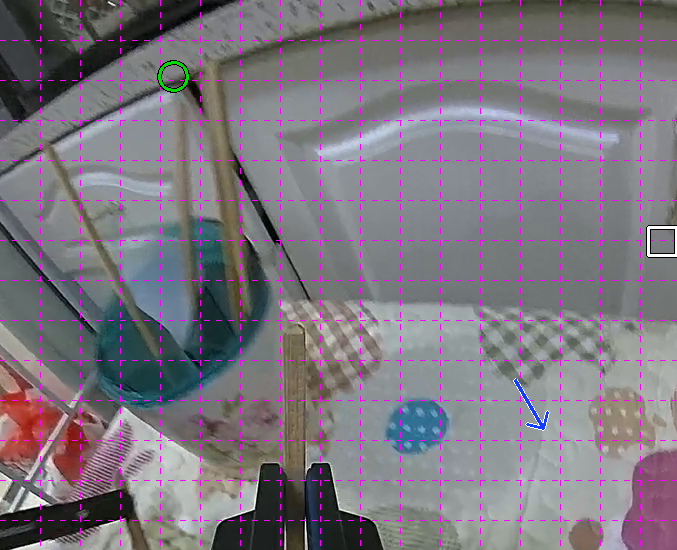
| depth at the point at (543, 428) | 10.2 in |
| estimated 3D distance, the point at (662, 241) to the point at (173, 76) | 17.7 in |
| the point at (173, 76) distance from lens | 14.6 in |
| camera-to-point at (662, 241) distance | 13.3 in |
